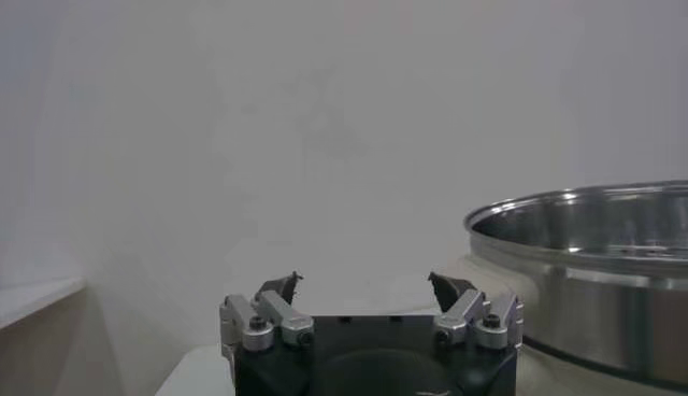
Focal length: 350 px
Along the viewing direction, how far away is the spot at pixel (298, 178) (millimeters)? Approximately 639 millimeters.
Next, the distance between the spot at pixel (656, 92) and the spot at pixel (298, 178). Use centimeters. Approximately 66.4 centimeters.
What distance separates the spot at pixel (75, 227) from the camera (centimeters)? Approximately 62.6 centimeters.
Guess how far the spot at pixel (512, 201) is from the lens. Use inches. Approximately 15.5 inches.
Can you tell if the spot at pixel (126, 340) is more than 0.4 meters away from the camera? Yes.
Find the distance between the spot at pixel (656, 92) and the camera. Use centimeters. Approximately 63.2 centimeters.
